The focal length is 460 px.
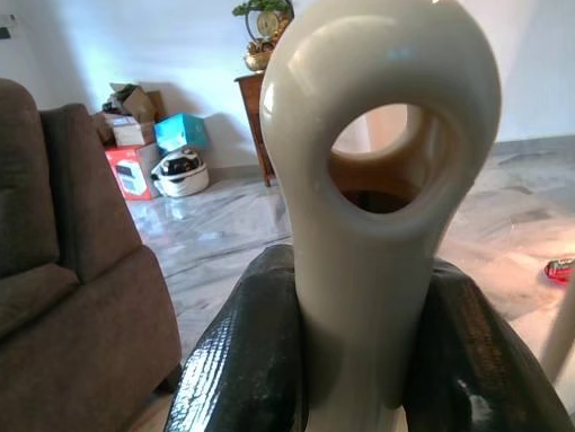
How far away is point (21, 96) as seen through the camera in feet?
3.117

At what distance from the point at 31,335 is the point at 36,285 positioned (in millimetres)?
94

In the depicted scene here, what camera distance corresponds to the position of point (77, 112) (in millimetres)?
1023

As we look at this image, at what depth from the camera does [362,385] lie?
0.074m

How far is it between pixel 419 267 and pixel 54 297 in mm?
1003

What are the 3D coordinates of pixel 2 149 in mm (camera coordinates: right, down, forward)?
(-537, -125, 902)

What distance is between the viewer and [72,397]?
957 mm

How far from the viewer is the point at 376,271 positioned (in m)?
0.063

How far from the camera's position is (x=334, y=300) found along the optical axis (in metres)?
0.066

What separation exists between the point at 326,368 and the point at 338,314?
1.2 centimetres

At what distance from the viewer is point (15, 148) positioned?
912 millimetres

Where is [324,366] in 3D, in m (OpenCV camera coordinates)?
(0.006, 0.024, 0.072)

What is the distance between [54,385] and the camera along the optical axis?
3.032 ft

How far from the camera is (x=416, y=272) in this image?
0.215 ft

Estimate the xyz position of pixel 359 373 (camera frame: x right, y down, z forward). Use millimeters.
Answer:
(11, 25, 72)

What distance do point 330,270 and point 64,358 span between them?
102.3 centimetres

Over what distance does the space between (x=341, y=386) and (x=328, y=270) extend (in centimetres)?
2.3
